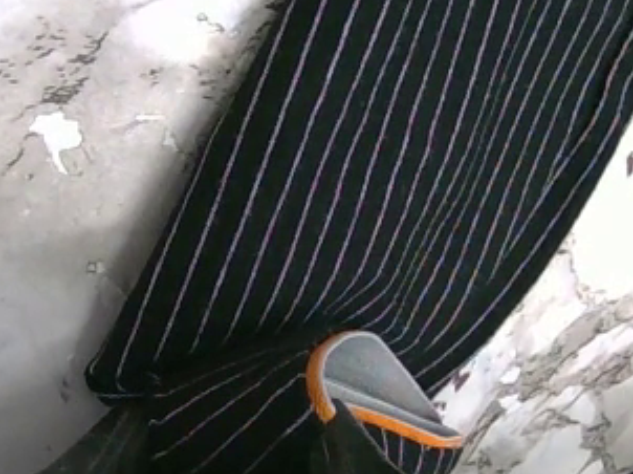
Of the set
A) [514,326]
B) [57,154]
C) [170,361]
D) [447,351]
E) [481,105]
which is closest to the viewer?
[57,154]

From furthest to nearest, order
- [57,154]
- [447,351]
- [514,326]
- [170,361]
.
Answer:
1. [514,326]
2. [447,351]
3. [170,361]
4. [57,154]

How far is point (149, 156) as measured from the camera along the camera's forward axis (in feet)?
0.435

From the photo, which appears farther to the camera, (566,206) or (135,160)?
(566,206)

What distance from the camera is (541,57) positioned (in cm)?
18.2

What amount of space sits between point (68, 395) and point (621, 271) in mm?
182

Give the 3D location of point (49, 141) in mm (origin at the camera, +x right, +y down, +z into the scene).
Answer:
(-39, -14, 120)

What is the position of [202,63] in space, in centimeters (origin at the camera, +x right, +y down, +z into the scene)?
(-1.8, -2.7, 13.3)

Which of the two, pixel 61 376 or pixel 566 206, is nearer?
pixel 61 376

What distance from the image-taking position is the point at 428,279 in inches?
7.12

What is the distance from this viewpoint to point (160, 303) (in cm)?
13.9

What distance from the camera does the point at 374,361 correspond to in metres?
0.161

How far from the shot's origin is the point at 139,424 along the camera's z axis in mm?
124

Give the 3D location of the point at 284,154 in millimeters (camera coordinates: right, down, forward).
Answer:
(-6, -14, 144)

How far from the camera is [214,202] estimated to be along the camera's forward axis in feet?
0.456

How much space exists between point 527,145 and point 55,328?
0.369 ft

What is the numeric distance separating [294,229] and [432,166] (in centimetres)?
3.6

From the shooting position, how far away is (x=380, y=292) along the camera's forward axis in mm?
171

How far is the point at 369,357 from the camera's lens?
0.524 ft

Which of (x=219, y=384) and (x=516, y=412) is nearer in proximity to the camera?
(x=219, y=384)

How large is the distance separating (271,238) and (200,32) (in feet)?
0.123

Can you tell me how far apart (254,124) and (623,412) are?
0.709 feet

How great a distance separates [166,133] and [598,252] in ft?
0.503
